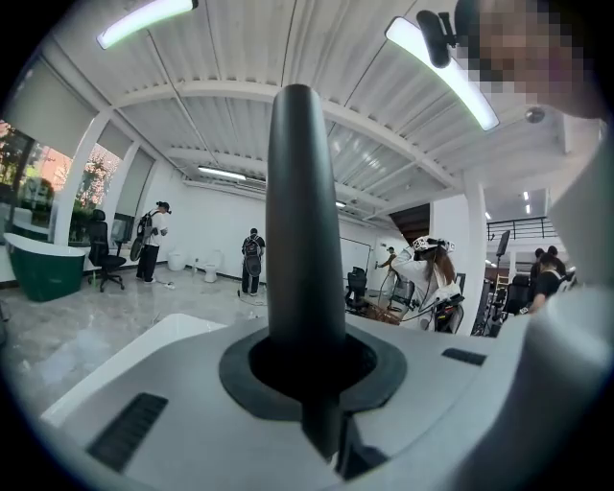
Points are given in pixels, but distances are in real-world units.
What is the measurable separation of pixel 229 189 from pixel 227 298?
110.41 inches

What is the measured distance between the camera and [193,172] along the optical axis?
3.29 meters

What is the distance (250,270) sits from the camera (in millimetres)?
2930

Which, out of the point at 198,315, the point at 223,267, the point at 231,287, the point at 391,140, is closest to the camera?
the point at 391,140

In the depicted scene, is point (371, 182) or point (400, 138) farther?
point (371, 182)

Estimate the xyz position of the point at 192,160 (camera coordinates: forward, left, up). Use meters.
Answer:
(2.671, 2.770, 1.928)

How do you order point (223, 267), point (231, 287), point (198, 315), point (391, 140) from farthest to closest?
point (223, 267) > point (231, 287) > point (198, 315) > point (391, 140)

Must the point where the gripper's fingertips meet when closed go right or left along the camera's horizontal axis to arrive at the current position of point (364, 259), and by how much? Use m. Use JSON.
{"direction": "right", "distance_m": 1.305}

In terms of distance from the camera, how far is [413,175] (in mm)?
2017

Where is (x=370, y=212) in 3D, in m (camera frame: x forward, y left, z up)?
(3.816, -1.766, 0.788)

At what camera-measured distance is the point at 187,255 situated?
348.3cm

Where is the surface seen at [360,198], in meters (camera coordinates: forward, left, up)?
(3.056, -1.175, 0.929)

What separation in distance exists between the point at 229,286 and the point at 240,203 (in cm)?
232.1

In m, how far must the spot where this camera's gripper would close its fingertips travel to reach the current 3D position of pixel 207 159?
3.54

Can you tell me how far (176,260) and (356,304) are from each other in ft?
14.50

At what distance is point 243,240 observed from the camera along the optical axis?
394.2cm

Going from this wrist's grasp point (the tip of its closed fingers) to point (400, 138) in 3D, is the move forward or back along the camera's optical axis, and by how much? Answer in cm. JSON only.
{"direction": "forward", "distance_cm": 126.2}

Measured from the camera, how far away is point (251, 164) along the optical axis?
2612 millimetres

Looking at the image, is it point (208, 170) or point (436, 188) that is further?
point (208, 170)

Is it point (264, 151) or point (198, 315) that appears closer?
point (198, 315)

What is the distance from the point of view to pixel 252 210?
402.5 cm

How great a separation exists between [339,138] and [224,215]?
11.721 ft

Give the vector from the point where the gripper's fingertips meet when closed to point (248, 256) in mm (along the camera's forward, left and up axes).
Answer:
(2832, 1253, -288)

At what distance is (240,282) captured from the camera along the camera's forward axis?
3.77 meters

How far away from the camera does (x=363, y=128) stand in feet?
4.16

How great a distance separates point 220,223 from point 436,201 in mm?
5184

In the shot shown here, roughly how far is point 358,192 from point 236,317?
338.2cm
